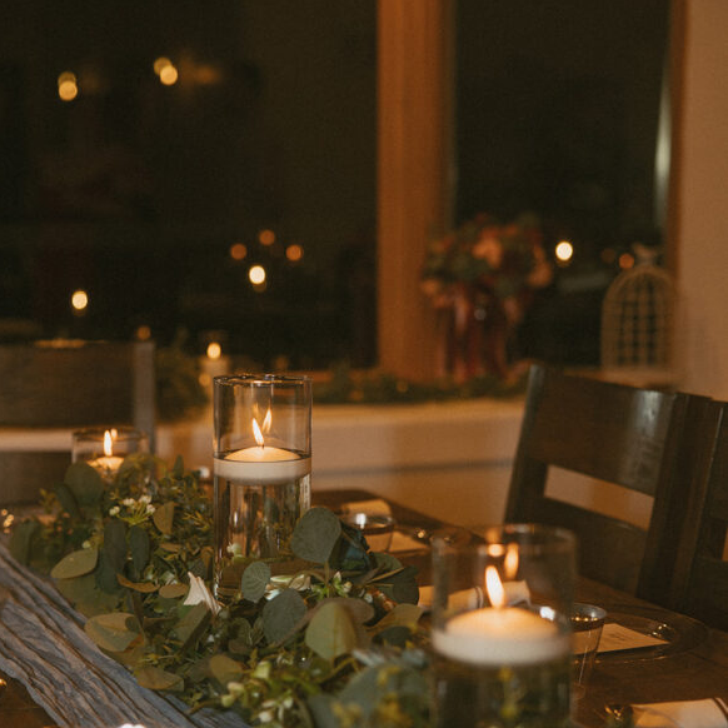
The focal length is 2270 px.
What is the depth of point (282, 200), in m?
5.040
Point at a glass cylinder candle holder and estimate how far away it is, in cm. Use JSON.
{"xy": [504, 652], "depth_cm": 163.7}
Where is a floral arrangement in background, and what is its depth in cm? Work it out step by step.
Pixel: (482, 292)
Opposite edges: (455, 382), (503, 224)
Apparent size = sqrt((503 - 455)**2 + (382 - 224)**2) = 165 px
True size ~ 34.4 cm
Depth = focal length * true size / apparent size = 2270 * 34.4 / 165 = 473.3 cm
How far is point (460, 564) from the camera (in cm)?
166.9
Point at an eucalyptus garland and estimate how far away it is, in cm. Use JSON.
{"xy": [349, 691], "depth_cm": 171.4}
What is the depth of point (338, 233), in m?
5.077
